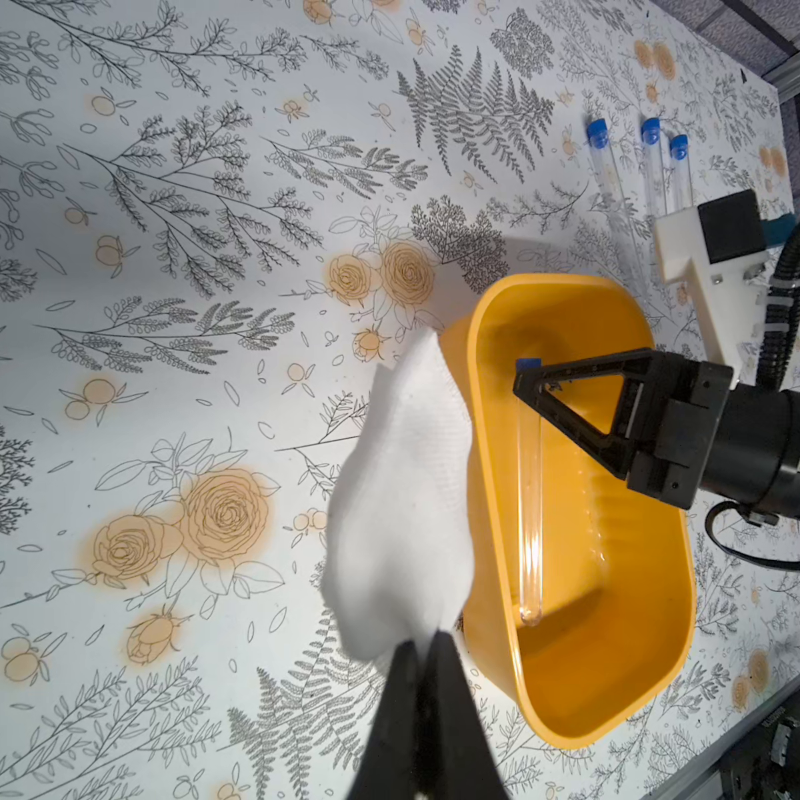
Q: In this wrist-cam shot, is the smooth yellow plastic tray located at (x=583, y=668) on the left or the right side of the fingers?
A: right
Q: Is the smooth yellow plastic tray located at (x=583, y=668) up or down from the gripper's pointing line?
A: down
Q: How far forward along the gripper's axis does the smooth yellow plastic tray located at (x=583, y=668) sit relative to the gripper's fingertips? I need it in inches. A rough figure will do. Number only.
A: 5
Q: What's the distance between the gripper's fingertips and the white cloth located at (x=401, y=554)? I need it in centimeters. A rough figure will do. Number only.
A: 2
